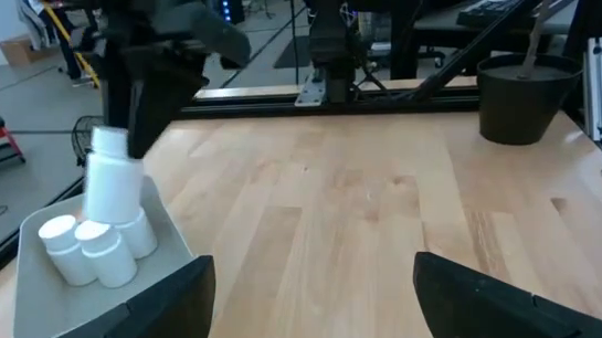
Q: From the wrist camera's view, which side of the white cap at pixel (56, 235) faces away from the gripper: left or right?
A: left
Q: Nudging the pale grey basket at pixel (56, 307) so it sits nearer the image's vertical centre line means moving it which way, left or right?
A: right
